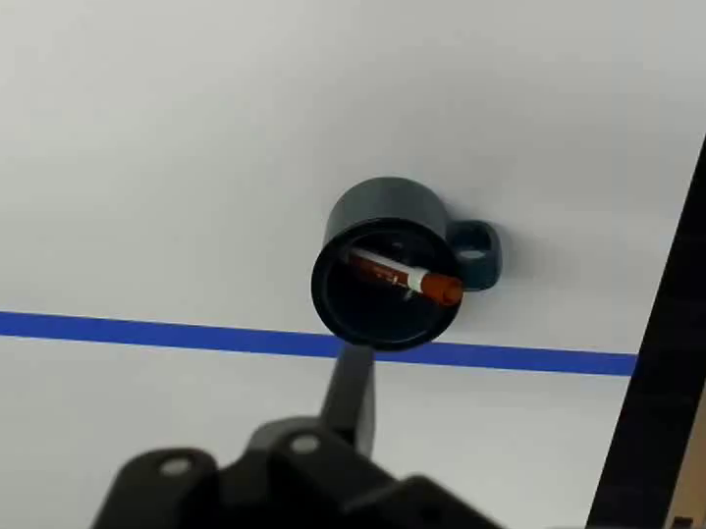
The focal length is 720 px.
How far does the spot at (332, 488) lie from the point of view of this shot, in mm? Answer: 103 mm
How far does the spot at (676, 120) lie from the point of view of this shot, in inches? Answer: 20.2 in
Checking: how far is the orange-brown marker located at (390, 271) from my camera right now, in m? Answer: 0.498 m
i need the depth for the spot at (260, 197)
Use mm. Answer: 561 mm
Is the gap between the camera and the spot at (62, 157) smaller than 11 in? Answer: no
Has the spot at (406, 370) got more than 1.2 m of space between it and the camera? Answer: no
